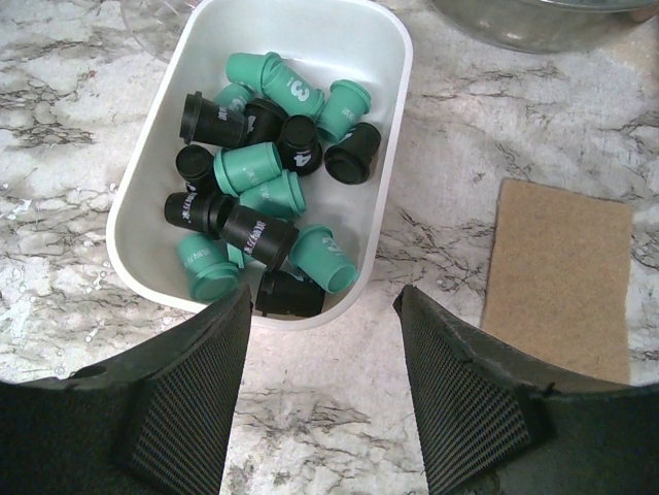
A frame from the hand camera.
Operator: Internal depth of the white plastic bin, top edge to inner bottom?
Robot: Approx. 7 cm.
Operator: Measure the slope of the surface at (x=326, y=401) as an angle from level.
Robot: Approx. 0°.
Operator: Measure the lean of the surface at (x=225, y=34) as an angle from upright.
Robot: Approx. 20°.
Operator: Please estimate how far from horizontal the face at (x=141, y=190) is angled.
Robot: Approx. 90°.
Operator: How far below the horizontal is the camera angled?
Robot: Approx. 73°.
